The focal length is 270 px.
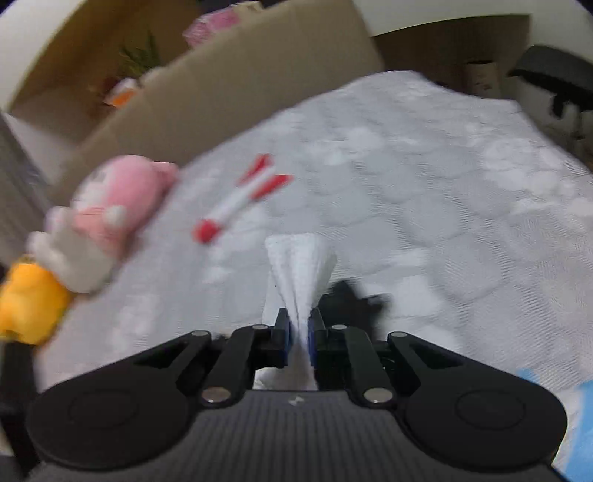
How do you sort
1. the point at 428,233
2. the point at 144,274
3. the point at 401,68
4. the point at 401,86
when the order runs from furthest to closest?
the point at 401,68 → the point at 401,86 → the point at 144,274 → the point at 428,233

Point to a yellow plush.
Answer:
[26,307]

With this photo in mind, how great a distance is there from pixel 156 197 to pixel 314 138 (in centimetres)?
44.1

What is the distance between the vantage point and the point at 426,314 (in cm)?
19.5

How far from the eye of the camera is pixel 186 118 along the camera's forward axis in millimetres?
776

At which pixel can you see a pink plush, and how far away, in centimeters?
(111, 215), 48.5 centimeters

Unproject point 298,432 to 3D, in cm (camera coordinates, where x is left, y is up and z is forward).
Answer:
(0.0, -3.5, 4.6)

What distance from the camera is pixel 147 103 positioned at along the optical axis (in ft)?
2.384

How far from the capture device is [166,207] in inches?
25.83

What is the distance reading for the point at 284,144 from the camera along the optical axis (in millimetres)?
563

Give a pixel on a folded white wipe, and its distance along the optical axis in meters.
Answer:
[300, 266], 0.140 meters

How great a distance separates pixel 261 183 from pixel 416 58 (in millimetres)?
1347

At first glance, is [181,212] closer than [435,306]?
No

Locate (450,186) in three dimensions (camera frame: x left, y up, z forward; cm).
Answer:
(-17.0, 7.1, 26.8)

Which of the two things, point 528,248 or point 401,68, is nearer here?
point 528,248

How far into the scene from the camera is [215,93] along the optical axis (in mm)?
738

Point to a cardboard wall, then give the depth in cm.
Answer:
(222, 93), 73.9 cm

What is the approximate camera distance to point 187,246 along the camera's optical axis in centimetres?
45.0

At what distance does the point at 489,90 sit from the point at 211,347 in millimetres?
1743

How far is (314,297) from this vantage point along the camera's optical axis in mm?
131

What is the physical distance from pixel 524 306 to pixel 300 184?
341mm
